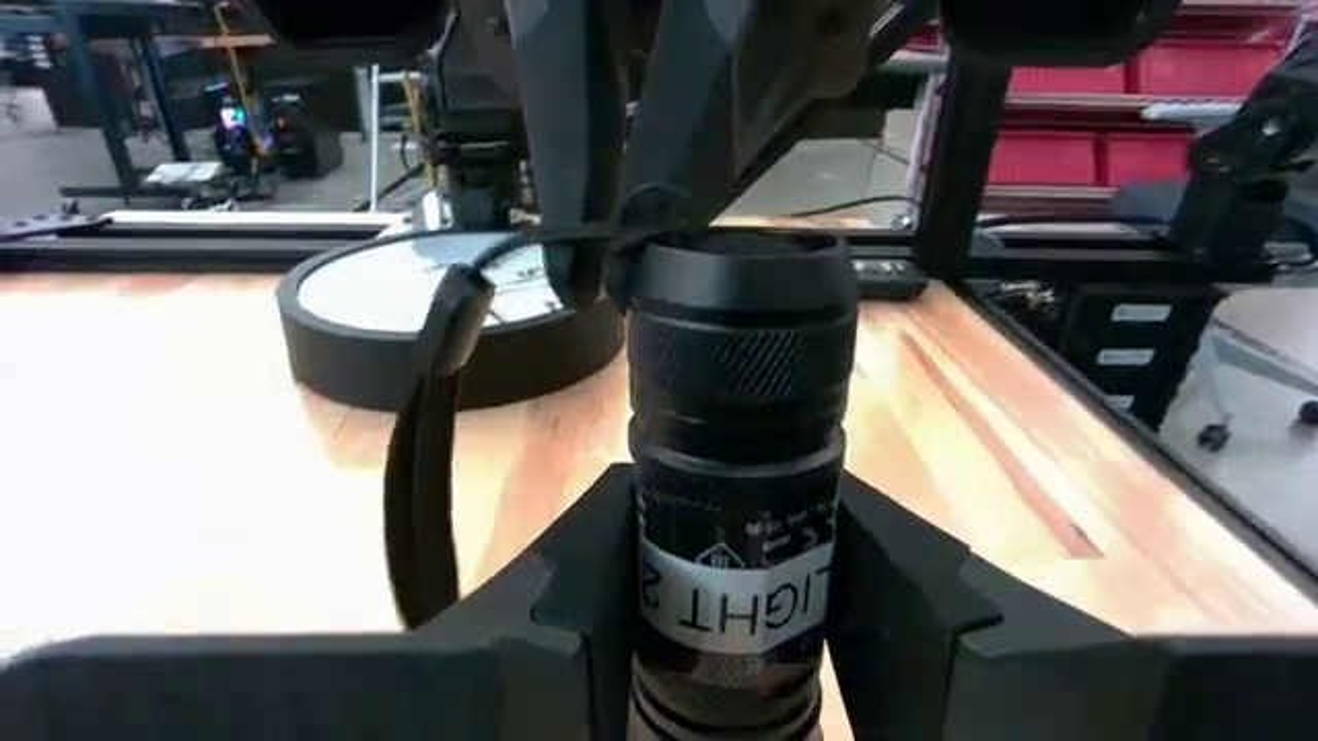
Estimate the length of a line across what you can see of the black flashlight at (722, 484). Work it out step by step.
Actual size ~ 2.5 cm
Opposite edges: (633, 484), (839, 484)
Size in the image = 839 - 633 = 206 px
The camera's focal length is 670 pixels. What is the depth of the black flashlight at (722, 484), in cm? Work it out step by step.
Distance = focal length * actual size / size in the image = 670 * 2.5 / 206 = 8.1 cm
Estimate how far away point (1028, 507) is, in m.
0.280
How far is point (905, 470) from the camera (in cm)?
30.4
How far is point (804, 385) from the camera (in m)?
0.074
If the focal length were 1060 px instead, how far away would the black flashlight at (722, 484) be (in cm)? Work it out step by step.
Distance = focal length * actual size / size in the image = 1060 * 2.5 / 206 = 12.9 cm
